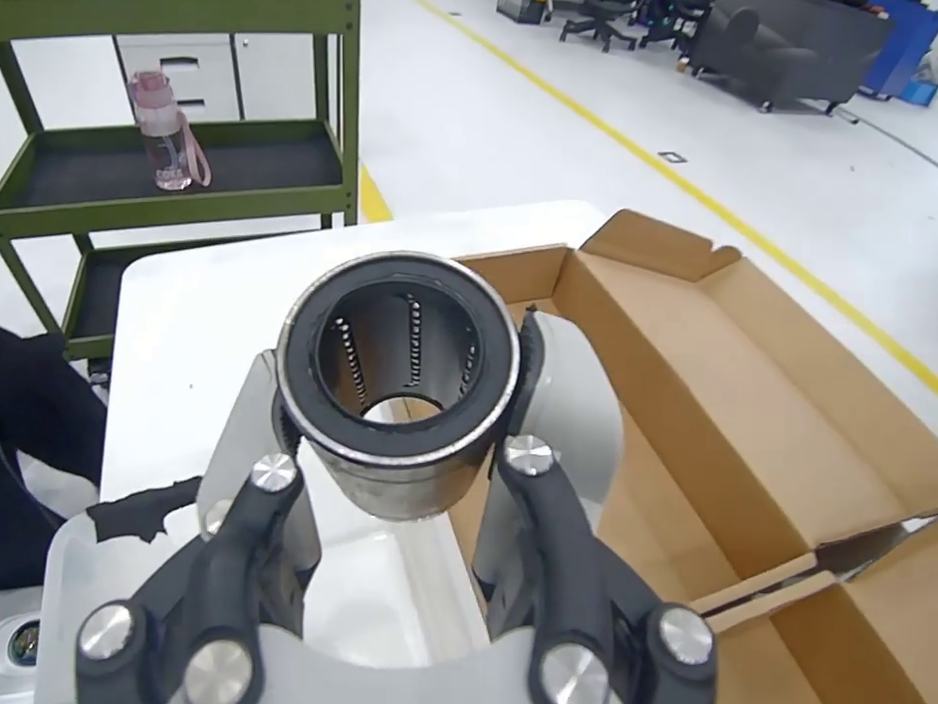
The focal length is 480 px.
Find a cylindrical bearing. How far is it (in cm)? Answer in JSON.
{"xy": [396, 453], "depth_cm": 9.7}
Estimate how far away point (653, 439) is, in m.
0.390
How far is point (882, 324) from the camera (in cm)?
147.3
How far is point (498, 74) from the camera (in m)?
2.839
